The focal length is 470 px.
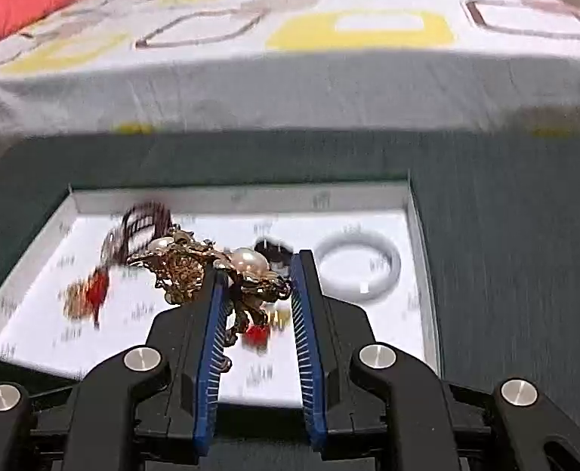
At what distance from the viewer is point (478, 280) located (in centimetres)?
33.1

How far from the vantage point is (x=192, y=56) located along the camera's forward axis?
611 mm

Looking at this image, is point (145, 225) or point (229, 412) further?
point (145, 225)

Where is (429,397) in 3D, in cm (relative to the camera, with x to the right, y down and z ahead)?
(2.3, 2.8, 7.2)

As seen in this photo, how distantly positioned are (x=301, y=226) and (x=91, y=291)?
183mm

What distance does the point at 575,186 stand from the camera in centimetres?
40.8

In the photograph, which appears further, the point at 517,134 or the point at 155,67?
the point at 155,67

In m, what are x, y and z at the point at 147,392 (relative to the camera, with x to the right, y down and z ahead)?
(-0.024, 0.028, 0.076)

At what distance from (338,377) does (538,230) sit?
0.35 m

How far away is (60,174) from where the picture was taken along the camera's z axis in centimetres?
55.0

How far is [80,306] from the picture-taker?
34.4 cm

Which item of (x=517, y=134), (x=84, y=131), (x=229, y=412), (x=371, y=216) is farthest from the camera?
(x=84, y=131)

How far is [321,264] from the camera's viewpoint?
1.172 feet

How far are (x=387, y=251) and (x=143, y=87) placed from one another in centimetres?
45.3

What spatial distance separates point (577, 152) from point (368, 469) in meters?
0.42

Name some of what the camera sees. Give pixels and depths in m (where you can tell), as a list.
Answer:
- bangle (359,263)
- bed (329,42): 0.561 m
- tray (419,222): 0.339 m

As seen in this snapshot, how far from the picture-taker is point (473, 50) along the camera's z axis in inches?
19.36

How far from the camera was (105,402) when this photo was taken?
0.224ft
